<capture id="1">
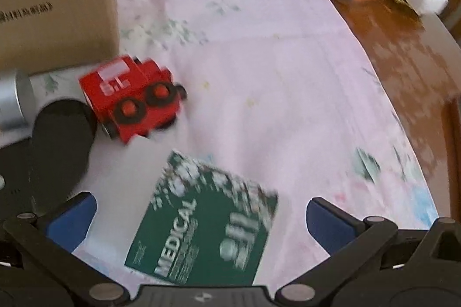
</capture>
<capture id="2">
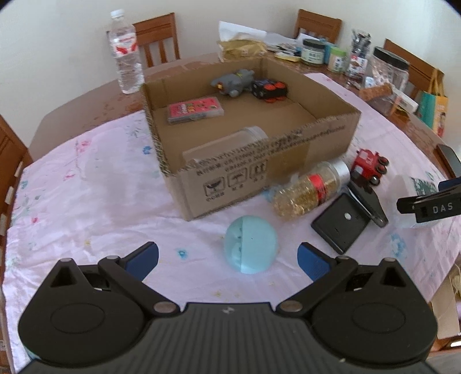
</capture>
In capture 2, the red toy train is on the right.
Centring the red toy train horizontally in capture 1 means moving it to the right.
